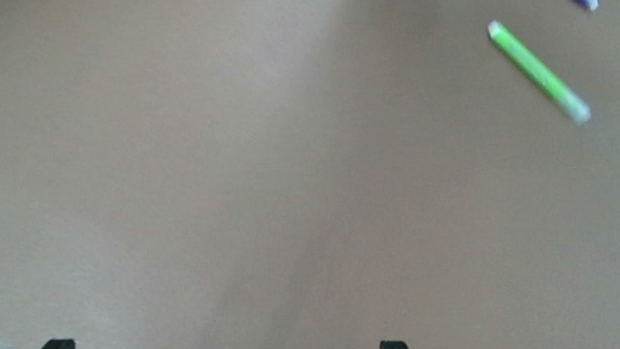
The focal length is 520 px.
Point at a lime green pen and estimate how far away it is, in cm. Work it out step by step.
Position in the image: (504, 39)
Edges: (489, 24), (587, 119)
Span in pixels = sqrt((587 - 489)^2 + (119 - 24)^2) = 136 px
Actual span ≈ 13.8 cm
Distance = focal length * actual span / span in pixels = 520 * 13.8 / 136 = 52.8 cm
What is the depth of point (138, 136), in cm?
36.8
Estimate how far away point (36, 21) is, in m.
0.397
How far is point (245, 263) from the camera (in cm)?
33.8
